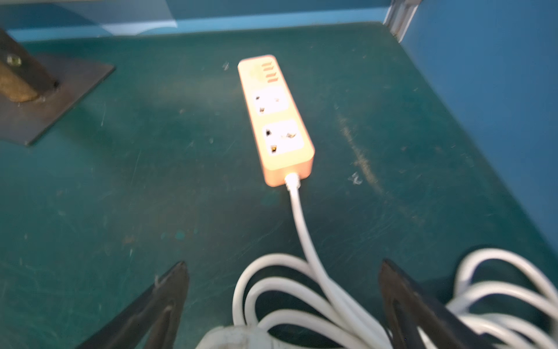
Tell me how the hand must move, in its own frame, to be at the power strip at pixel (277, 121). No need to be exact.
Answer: left 0 in; up 1 in; forward 6 in
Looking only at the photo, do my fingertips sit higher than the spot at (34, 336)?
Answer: yes
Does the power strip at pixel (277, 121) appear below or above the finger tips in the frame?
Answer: above
